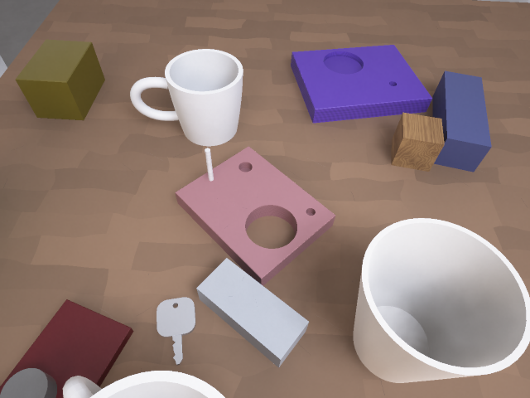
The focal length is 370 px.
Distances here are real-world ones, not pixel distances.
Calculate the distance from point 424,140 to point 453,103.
8 cm.

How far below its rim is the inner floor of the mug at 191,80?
7 cm.

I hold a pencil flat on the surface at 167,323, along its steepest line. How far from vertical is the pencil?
90 degrees.

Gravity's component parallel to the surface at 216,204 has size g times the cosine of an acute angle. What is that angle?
90 degrees.

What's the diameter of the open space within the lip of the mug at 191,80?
6 cm.

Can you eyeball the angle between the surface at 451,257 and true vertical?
9 degrees.

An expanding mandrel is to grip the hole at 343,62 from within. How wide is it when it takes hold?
5 cm.

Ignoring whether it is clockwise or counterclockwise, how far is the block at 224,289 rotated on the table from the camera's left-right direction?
39 degrees.

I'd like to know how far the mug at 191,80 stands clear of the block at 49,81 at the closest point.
6 cm.

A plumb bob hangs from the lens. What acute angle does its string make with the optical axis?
38 degrees.

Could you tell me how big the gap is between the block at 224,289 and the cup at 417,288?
3 cm.

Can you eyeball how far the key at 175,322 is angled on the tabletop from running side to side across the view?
80 degrees.

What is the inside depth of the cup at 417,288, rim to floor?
9 cm.

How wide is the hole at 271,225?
4 cm.

